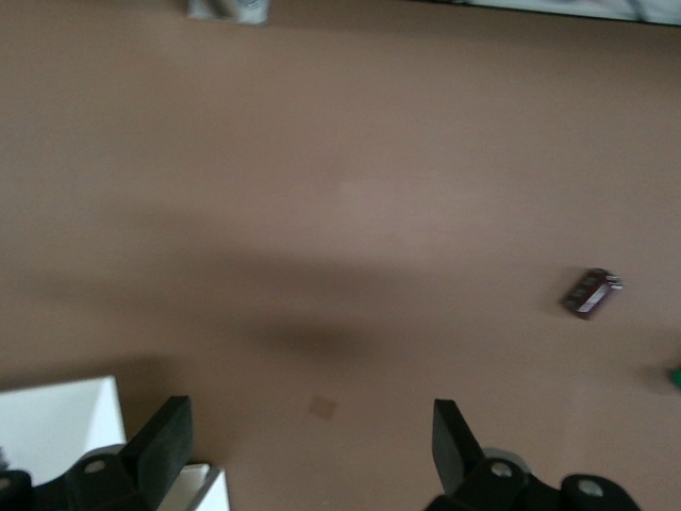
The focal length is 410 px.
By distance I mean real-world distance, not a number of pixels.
The spot at pixel [95, 147] and the spot at pixel [462, 360] sit about 480 mm from each other.
Measured from the camera, the spot at pixel [95, 147] is 466 mm away.
The z-distance from the camera to the spot at pixel [569, 301] is 441 mm.
Judging by eye, the spot at pixel [462, 360] is 457 mm from the camera.
